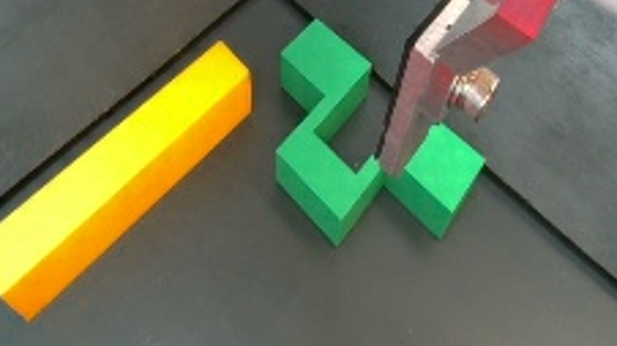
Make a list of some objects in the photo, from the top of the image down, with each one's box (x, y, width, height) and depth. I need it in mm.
green block: [276, 22, 106, 223]; 342 mm
green block: [385, 125, 101, 112]; 292 mm

